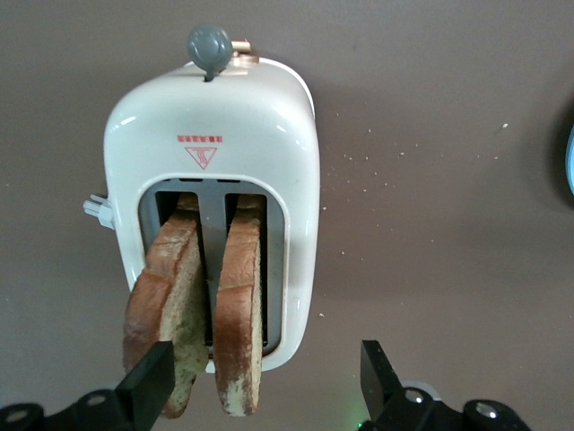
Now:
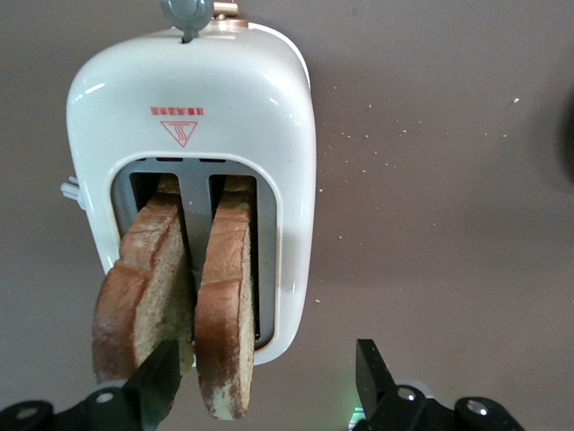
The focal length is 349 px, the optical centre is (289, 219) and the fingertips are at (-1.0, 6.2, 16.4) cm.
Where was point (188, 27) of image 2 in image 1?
[210, 68]
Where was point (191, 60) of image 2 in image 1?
[213, 96]
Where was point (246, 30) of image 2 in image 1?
[257, 66]
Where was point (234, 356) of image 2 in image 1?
[247, 352]
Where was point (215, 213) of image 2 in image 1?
[230, 227]
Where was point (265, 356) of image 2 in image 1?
[271, 363]
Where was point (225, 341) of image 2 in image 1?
[239, 339]
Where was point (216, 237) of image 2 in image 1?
[231, 248]
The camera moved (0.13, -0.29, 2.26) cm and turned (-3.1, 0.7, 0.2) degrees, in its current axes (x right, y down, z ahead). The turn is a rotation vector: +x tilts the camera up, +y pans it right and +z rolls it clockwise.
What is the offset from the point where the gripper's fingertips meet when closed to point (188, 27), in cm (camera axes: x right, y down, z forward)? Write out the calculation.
Match in image 1: (210, 68)
Lens distortion: small
Corrected for the turn = (210, 68) rotated by (3.1, -0.7, -0.2) degrees = (203, 45)
Parallax in y = 45 - 27 = 18 px
Pixels from centre = 45 - 219 = -174 px
Depth = (focal length * move down - pixels from centre * move ahead) / parallax = (349 * (-0.29) - (-174) * 2.26) / 18 = (-101.21 - (-393.24)) / 18 = 292.03 / 18 = 16.2 cm
Right of the camera = (x - centre x) * depth / focal length = (188 - 289) * 16.2 / 349 = -4.7 cm
Down from the camera = (y - centre y) * depth / focal length = (27 - 219) * 16.2 / 349 = -8.9 cm
Offset = (right, down, depth) - fingertips = (-4.7, -8.9, 16.2) - (-1.0, 6.2, 16.4) = (-3.7, -15.1, -0.2) cm
If I closed now, would that point be between the fingertips? no
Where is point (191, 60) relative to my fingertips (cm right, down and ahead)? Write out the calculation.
Match in image 1: (213, 96)
Lens distortion: small
Corrected for the turn = (213, 96) rotated by (3.1, -0.7, -0.2) degrees = (206, 74)
Parallax in x = 206 - 191 = 15 px
Pixels from centre = 206 - 289 = -83 px
Depth = (focal length * move right - pixels from centre * move ahead) / parallax = (349 * 0.13 - (-83) * 2.26) / 15 = (45.37 - (-187.58)) / 15 = 232.95 / 15 = 15.5 cm
Right of the camera = (x - centre x) * depth / focal length = (191 - 289) * 15.5 / 349 = -4.4 cm
Down from the camera = (y - centre y) * depth / focal length = (60 - 219) * 15.5 / 349 = -7.1 cm
Offset = (right, down, depth) - fingertips = (-4.4, -7.1, 15.5) - (-1.0, 6.2, 16.4) = (-3.4, -13.3, -0.9) cm
If I closed now, would that point be between the fingertips? no
